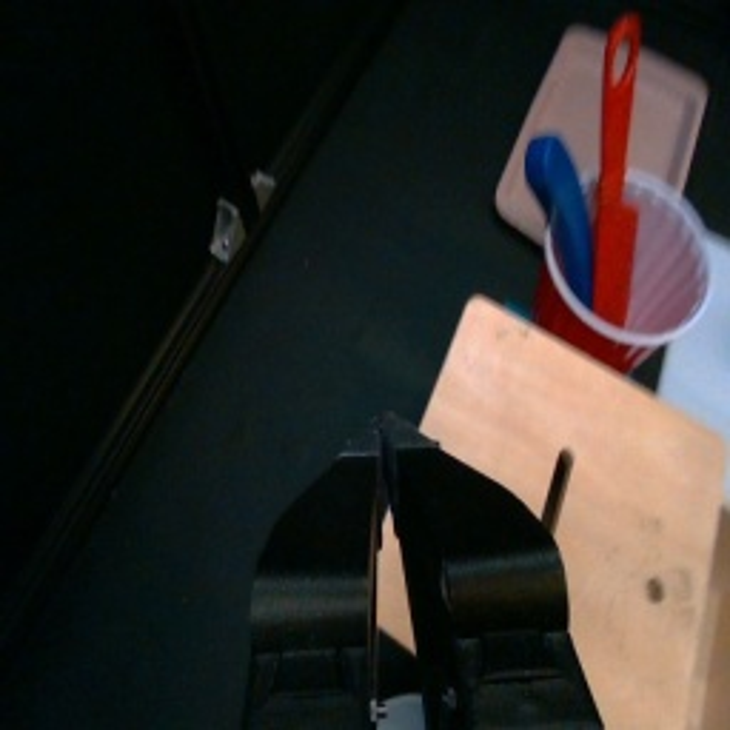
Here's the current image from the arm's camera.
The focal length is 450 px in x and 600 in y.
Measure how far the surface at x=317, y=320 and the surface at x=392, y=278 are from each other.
8 centimetres
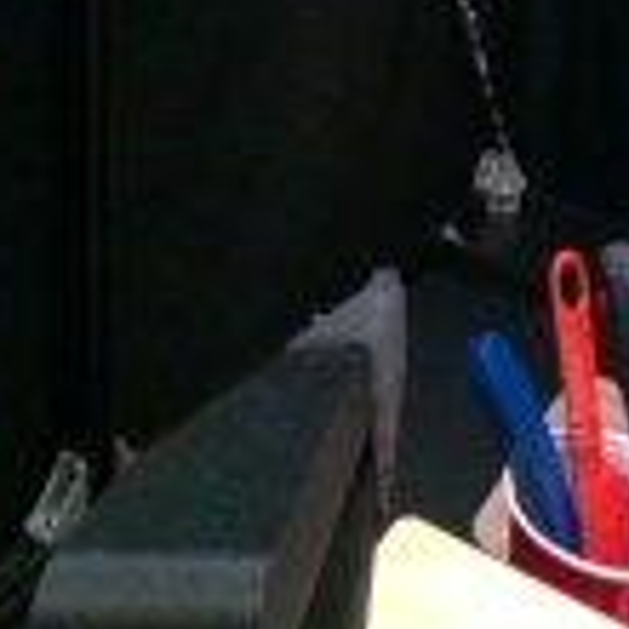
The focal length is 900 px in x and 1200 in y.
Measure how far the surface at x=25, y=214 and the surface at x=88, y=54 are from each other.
7 centimetres
